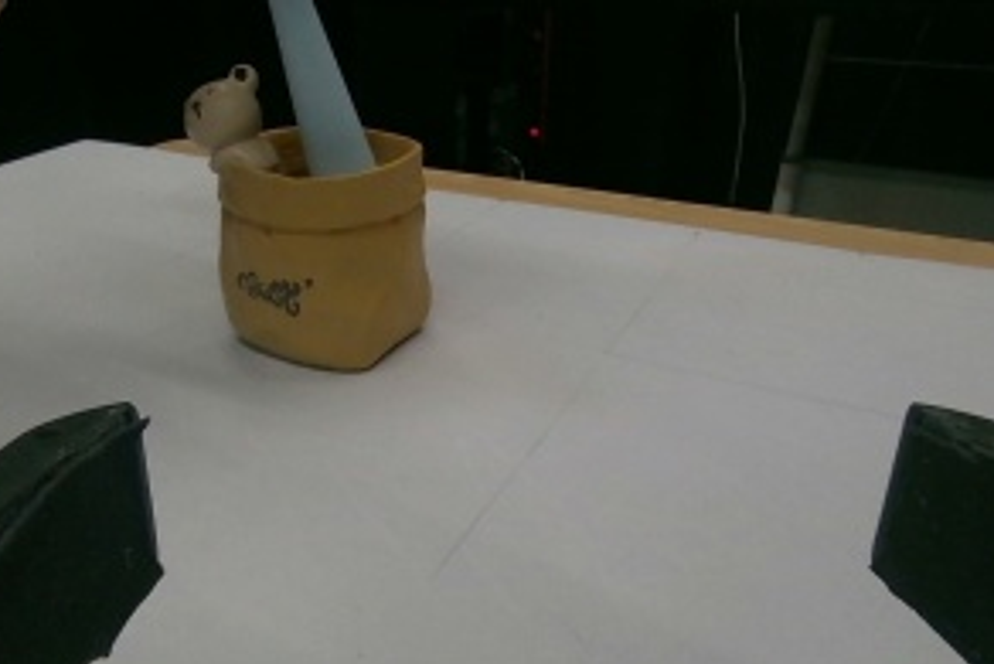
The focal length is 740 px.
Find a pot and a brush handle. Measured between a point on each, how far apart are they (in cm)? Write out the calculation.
Pot: pixel (321, 267), depth: about 26.4 cm
Brush handle: pixel (314, 80), depth: about 26.0 cm
Gap in the image plane: about 6.5 cm
Depth gap = 26.4 - 26.0 = 0.4 cm
Total distance = sqrt(gap in the image plane^2 + depth gap^2) = sqrt(6.5^2 + 0.4^2) = 6.5 cm
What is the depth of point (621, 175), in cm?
179.1
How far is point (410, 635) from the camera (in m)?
0.183
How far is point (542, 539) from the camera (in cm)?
20.9
